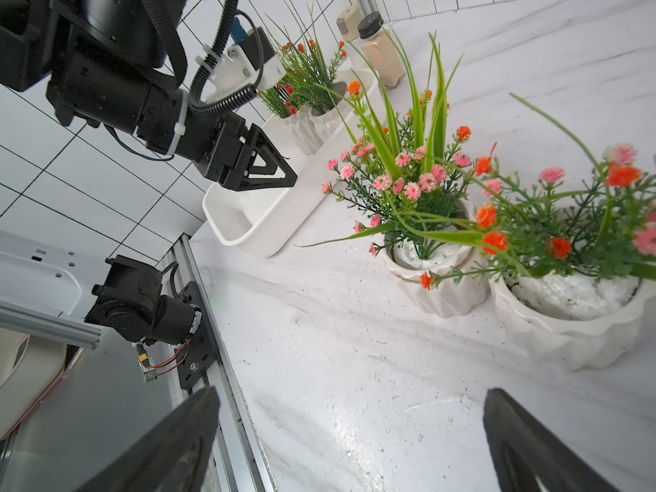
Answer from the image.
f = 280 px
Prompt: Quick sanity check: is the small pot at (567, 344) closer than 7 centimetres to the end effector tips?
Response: Nope

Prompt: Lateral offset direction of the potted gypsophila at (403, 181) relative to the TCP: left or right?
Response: Right

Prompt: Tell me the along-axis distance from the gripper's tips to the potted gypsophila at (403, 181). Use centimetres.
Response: 11.0 centimetres

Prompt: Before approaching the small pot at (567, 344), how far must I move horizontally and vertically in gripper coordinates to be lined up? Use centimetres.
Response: Right 12.7 centimetres; down 3.3 centimetres

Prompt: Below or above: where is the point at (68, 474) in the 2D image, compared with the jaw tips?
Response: Below

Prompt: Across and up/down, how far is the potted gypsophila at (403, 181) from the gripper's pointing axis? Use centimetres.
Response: Right 3.2 centimetres; up 4.4 centimetres

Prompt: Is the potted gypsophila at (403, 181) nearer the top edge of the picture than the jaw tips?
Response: Yep

